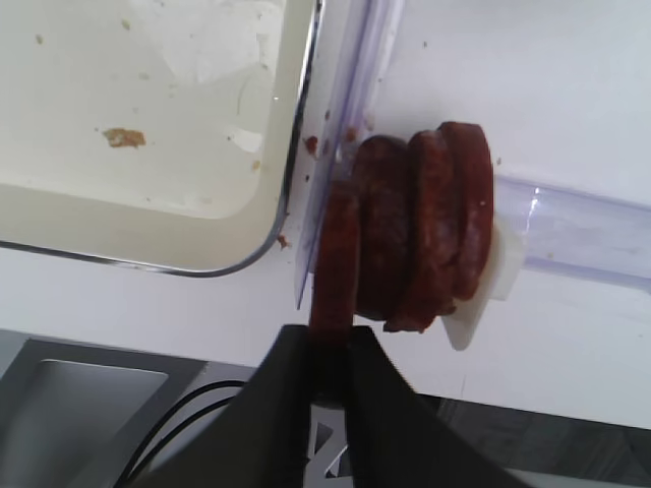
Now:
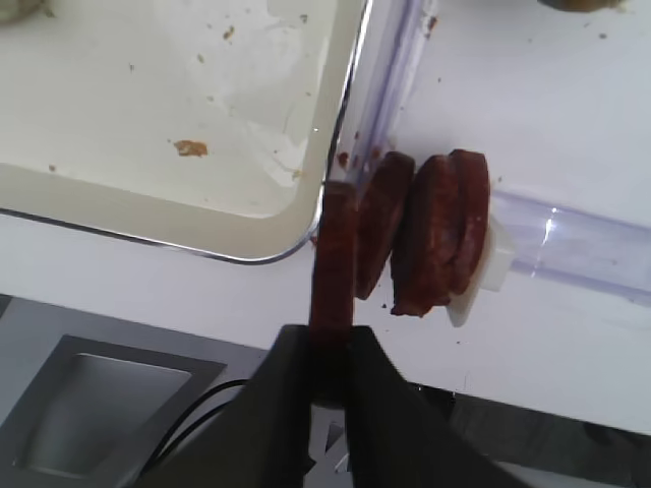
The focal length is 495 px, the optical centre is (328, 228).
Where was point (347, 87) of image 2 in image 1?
[309, 56]
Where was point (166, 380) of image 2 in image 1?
[141, 383]
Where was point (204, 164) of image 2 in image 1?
[143, 156]
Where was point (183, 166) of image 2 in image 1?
[116, 159]
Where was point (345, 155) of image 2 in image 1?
[314, 139]
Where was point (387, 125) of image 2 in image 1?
[362, 102]
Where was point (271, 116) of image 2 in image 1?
[220, 95]
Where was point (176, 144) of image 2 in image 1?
[105, 134]
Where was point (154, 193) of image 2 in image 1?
[85, 194]
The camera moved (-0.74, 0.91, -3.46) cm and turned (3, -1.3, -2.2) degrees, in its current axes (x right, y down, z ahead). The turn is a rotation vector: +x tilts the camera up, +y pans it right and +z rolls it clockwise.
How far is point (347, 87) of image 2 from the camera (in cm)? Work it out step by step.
Match in image 1: (309, 56)
Lens distortion: small
With the camera's turn undone = (309, 56) rotated by (-3, 1.3, 2.2) degrees = (326, 84)
Parallax in x = 326 - 347 = -21 px
Pixels from centre = 326 - 328 = -2 px
Depth = (focal length * move right - pixels from centre * move ahead) / parallax = (495 * (-0.74) - (-2) * (-3.46)) / (-21) = (-366.3 - 6.92) / (-21) = -373.22 / (-21) = 17.8 cm
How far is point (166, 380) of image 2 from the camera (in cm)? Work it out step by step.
Match in image 1: (141, 383)
Lens distortion: small
With the camera's turn undone = (141, 383) rotated by (-3, 1.3, 2.2) degrees = (144, 403)
Parallax in y = 403 - 380 = 23 px
Pixels from centre = 403 - 228 = 175 px
Depth = (focal length * move down - pixels from centre * move ahead) / parallax = (495 * 0.91 - 175 * (-3.46)) / 23 = (450.45 - (-605.5)) / 23 = 1055.95 / 23 = 45.9 cm
